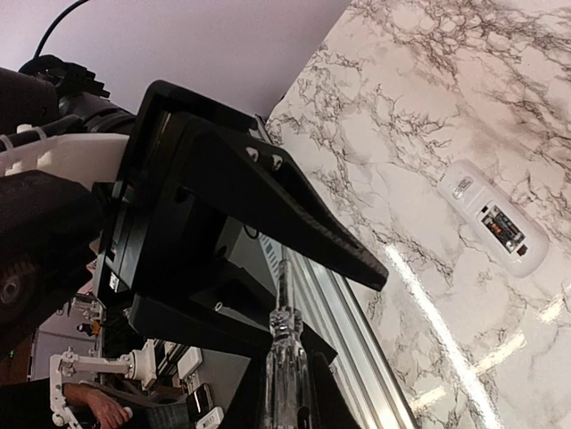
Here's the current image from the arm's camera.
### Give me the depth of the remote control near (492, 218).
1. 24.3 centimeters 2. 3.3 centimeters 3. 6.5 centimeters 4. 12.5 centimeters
1. 24.3 centimeters

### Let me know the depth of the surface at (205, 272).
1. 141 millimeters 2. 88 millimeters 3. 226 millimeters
1. 141 millimeters

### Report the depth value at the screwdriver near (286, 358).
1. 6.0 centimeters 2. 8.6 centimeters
2. 8.6 centimeters

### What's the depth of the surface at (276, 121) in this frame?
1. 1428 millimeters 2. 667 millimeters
2. 667 millimeters

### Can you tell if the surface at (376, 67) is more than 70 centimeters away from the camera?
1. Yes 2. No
2. No

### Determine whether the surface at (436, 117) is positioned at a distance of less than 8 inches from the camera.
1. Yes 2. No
2. No

